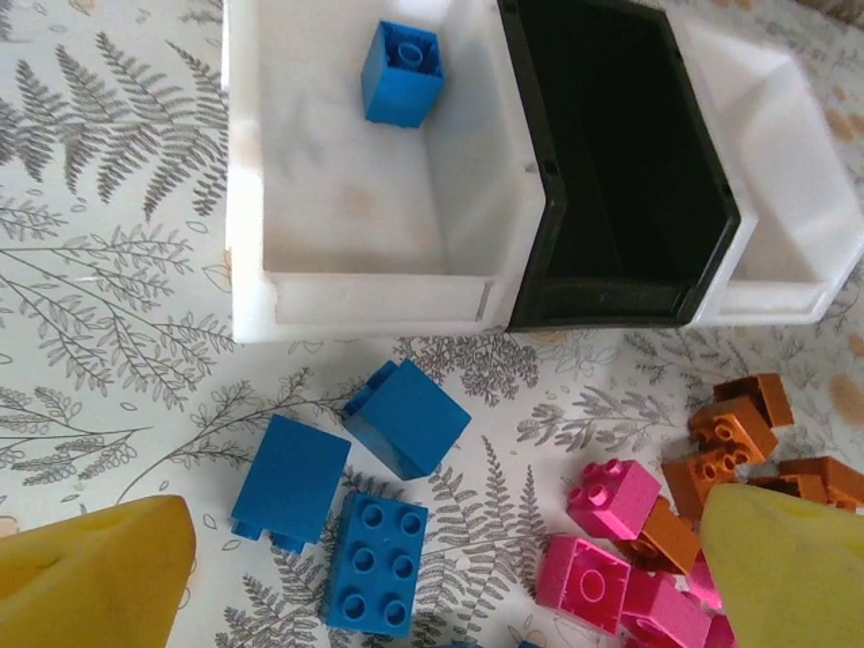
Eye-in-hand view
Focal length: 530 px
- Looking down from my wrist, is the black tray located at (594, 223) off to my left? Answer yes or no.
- No.
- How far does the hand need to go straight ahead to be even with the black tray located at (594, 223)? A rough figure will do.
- 26 centimetres.
